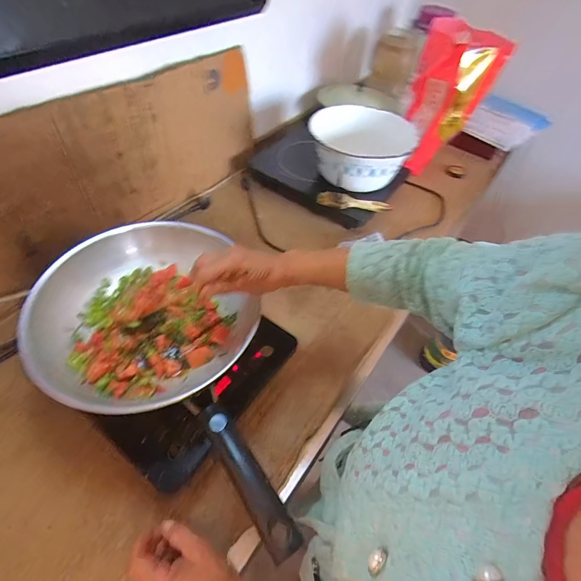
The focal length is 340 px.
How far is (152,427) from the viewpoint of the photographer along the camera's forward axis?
1.542 ft

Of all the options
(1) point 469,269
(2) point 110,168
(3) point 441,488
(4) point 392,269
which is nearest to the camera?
(3) point 441,488

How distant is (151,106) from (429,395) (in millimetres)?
697

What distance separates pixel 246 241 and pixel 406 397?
0.597m

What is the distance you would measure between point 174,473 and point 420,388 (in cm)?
33.9

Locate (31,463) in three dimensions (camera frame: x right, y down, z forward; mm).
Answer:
(-359, 240, 476)

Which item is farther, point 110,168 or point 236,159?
point 236,159

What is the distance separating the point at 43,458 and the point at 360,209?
741 millimetres

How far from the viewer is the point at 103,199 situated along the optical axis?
0.678m

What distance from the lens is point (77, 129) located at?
0.572m

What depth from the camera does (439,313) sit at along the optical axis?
0.389 m

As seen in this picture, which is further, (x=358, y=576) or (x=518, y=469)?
(x=358, y=576)

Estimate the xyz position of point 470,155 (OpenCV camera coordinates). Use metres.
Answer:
(0.605, -0.455, 1.152)

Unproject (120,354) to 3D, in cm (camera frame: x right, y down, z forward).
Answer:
(-24.7, 9.4, 50.0)

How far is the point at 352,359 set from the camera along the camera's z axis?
615mm

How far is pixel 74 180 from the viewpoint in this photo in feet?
2.009

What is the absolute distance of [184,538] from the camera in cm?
38.5

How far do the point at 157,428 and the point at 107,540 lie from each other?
5.38 inches

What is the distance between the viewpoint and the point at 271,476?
0.469 m

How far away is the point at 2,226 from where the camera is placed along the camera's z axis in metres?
0.557

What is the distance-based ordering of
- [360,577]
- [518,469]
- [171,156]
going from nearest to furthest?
1. [518,469]
2. [360,577]
3. [171,156]

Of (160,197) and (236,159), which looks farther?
(236,159)

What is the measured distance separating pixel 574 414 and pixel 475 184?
1.057m
